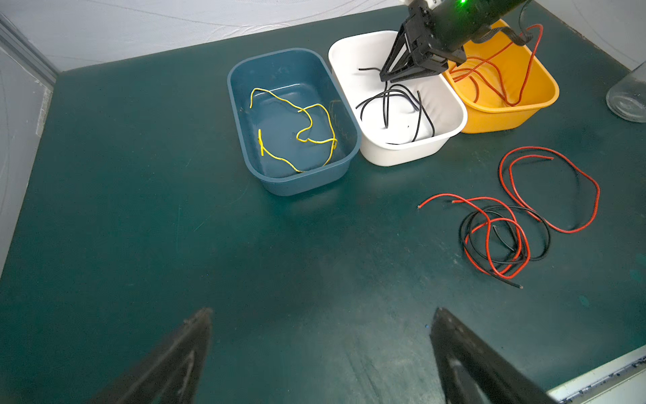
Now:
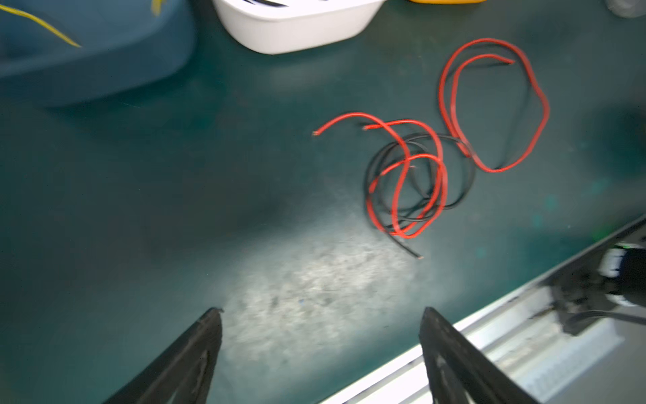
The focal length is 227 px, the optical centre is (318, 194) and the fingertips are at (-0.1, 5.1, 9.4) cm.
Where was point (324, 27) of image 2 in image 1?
[419, 151]
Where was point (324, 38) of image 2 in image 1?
[417, 156]
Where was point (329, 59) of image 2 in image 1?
[419, 166]
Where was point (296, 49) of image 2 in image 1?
[401, 163]
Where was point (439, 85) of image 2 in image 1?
[499, 176]
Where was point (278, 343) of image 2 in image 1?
[413, 361]
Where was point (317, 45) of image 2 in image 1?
[413, 159]
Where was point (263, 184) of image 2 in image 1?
[389, 238]
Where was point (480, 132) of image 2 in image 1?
[545, 204]
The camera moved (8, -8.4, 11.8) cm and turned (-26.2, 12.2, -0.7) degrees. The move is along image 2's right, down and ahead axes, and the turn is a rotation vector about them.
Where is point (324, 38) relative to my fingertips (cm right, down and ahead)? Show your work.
In image 1: (417, 156)
Lens distortion: small
Without the rotation = (417, 156) rotated by (26.2, -12.2, 0.7) degrees = (378, 40)
Parallax in x = 378 - 324 = 54 px
Pixels from centre = 378 - 318 = 60 px
Depth = (focal length * move right - pixels from centre * move ahead) / parallax = (227 * 8 - 60 * 11.8) / 54 = (1816 - 708) / 54 = 1108 / 54 = 20.5 cm
Right of the camera: about 0.5 cm
Down from the camera: about -13.2 cm
From the fingertips = (right, down, depth) - fingertips = (0.5, -13.2, 20.5) - (-0.1, 5.1, 9.4) = (0.6, -18.3, 11.1) cm
Between the fingers? no
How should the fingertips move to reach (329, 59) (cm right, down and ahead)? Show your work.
In image 1: (419, 166)
Lens distortion: small
Without the rotation = (419, 166) rotated by (26.2, -12.2, 0.7) degrees = (378, 53)
Parallax in x = 378 - 329 = 49 px
Pixels from centre = 378 - 318 = 60 px
Depth = (focal length * move right - pixels from centre * move ahead) / parallax = (227 * 8 - 60 * 11.8) / 49 = (1816 - 708) / 49 = 1108 / 49 = 22.6 cm
Right of the camera: about 1.0 cm
Down from the camera: about -12.5 cm
From the fingertips = (right, down, depth) - fingertips = (1.0, -12.5, 22.6) - (-0.1, 5.1, 9.4) = (1.1, -17.6, 13.2) cm
Between the fingers? no
